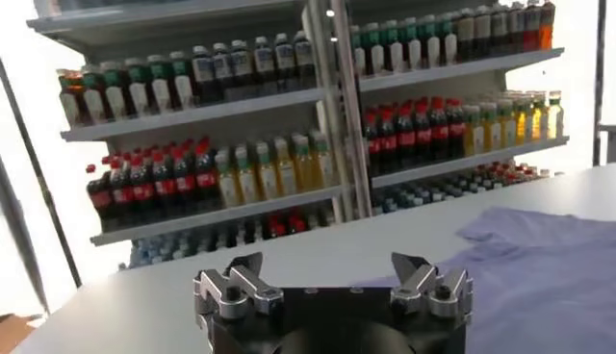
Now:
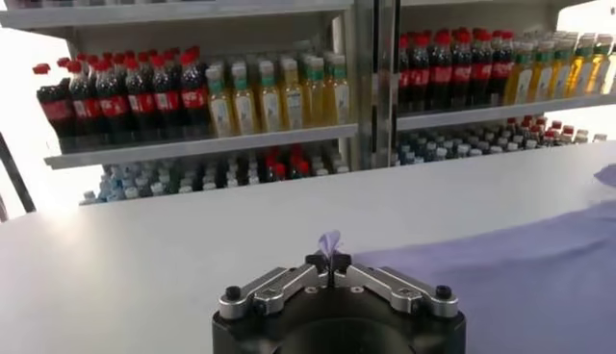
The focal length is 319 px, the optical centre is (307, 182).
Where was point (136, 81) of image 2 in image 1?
[161, 170]
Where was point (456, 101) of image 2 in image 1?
[423, 158]
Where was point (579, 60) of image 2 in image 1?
[522, 114]
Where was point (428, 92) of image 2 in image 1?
[399, 154]
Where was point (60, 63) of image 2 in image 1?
[103, 162]
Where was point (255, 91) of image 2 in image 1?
[255, 168]
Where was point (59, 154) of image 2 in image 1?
[100, 233]
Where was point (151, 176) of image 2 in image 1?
[173, 245]
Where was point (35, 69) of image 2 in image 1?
[87, 170]
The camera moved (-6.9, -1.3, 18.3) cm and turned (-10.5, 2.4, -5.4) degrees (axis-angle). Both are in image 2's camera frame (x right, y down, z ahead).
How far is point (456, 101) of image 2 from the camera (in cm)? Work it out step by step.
Match in image 1: (423, 158)
Lens distortion: small
With the camera's turn undone = (423, 158) rotated by (10.5, -2.4, 5.4) degrees = (416, 109)
Parallax in x = 416 − 456 = -40 px
Pixels from centre = 416 − 307 = 109 px
Depth = (focal length × move right − pixels from centre × move ahead) / parallax = (319 × (-6.9) − 109 × 18.3) / (-40) = (-2201.1 − 1994.7) / (-40) = -4195.8 / (-40) = 104.9 cm
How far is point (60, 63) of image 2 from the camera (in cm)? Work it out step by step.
Match in image 1: (103, 162)
Lens distortion: small
With the camera's turn undone = (103, 162) rotated by (10.5, -2.4, 5.4) degrees = (82, 79)
Parallax in x = 82 − 60 = 22 px
Pixels from centre = 82 − 307 = -225 px
Depth = (focal length × move right − pixels from centre × move ahead) / parallax = (319 × (-6.9) − (-225) × 18.3) / 22 = (-2201.1 − (-4117.5)) / 22 = 1916.4 / 22 = 87.1 cm
